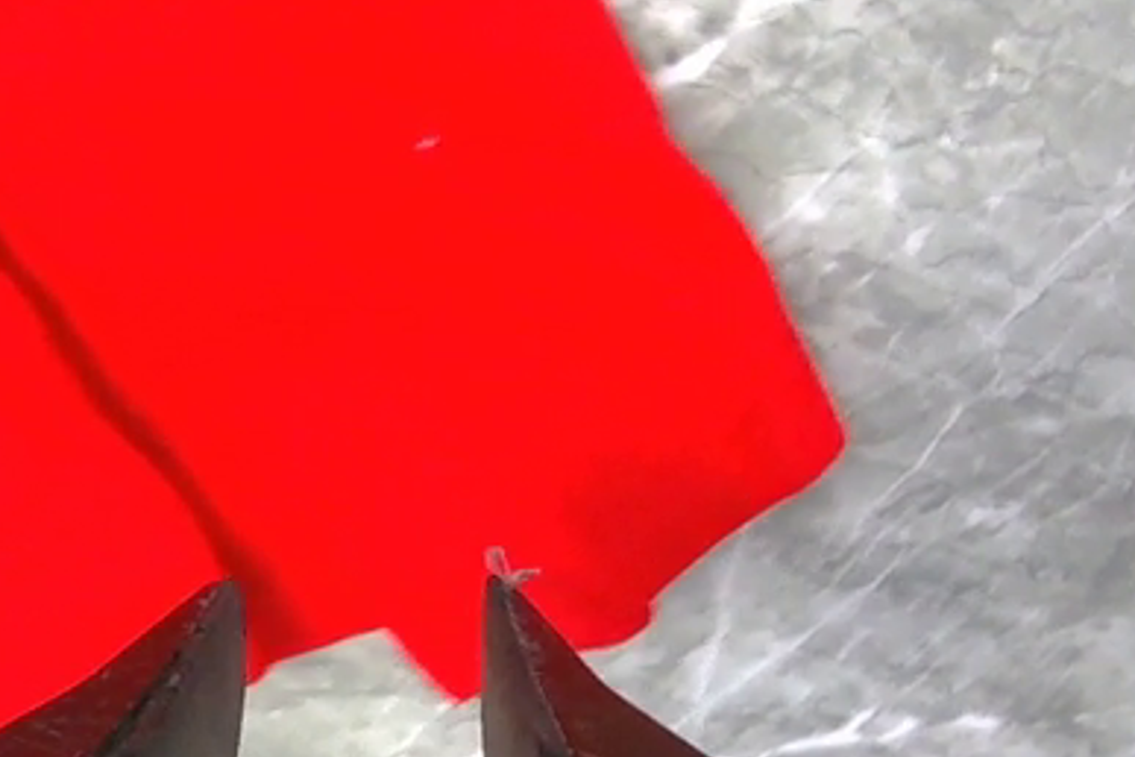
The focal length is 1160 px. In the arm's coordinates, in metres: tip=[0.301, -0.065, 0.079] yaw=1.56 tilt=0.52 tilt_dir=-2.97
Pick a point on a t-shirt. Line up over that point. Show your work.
T-shirt: at (24, 212)
Going straight down, the gripper lands at: (413, 435)
Error right in the picture ≈ -0.069 m
Error up in the picture ≈ 0.040 m
Picture right, in the arm's axes = (cos(yaw), sin(yaw)) = (cos(1.56), sin(1.56)) = (0.011, 1.000)
Picture up, in the arm's axes = (-sin(yaw), cos(yaw)) = (-1.000, 0.011)
Move = error right * picture right + error up * picture up = -0.069 * (0.011, 1.000) + 0.040 * (-1.000, 0.011) = (-0.041, -0.069) m
New position = tip + move = (0.301, -0.065) + (-0.041, -0.069) = (0.260, -0.134) m
Length of the move = sqrt((-0.041)^2 + (-0.069)^2) = 0.080 m
Lined up to begin with (within 0.02 m)? 0.080 >= 0.02, so no
